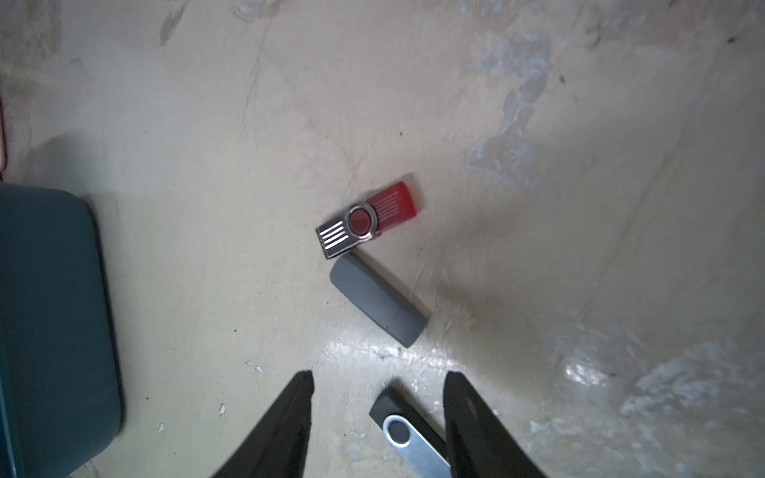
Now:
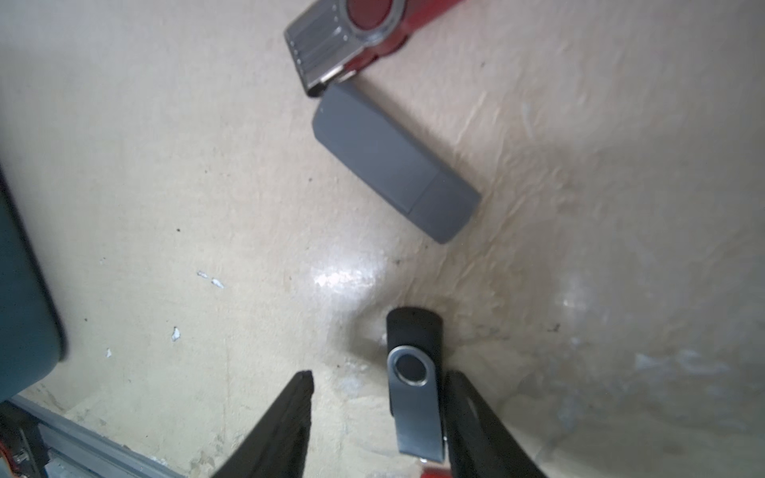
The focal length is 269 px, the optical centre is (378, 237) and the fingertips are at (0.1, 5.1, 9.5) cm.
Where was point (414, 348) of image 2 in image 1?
[400, 416]
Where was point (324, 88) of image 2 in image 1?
[337, 256]
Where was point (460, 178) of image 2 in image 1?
[415, 308]
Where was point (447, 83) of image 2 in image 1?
[404, 255]
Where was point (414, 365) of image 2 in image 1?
[401, 429]
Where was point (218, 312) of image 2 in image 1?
[258, 392]
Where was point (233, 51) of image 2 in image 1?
[284, 227]
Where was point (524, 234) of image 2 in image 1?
[454, 341]
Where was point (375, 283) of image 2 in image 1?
[369, 371]
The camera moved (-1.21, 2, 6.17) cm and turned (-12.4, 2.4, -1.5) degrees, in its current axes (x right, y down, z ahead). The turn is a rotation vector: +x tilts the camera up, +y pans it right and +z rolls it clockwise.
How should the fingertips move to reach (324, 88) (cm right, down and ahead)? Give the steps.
Same point in image 1: (337, 256)
Lens distortion: small, but non-square pixels can throw off triangulation
Depth by eye ≈ 8.3 cm
Right of the camera ≈ -1.7 cm
Down from the camera ≈ -4.3 cm
Offset = (right, down, depth) − fingertips = (-1.7, -4.3, 8.3) − (0.1, 5.1, 9.5) = (-1.8, -9.4, -1.2) cm
Between the fingers? no
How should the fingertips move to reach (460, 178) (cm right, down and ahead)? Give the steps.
Same point in image 1: (415, 308)
Lens distortion: small, but non-square pixels can throw off triangulation
Depth by eye ≈ 7.7 cm
Right of the camera = (x − centre x) × depth ÷ focal length = (460 − 378) × 7.7 ÷ 269 = 2.3 cm
Down from the camera = (y − centre y) × depth ÷ focal length = (178 − 237) × 7.7 ÷ 269 = -1.7 cm
Offset = (right, down, depth) − fingertips = (2.3, -1.7, 7.7) − (0.1, 5.1, 9.5) = (2.2, -6.8, -1.8) cm
Between the fingers? no
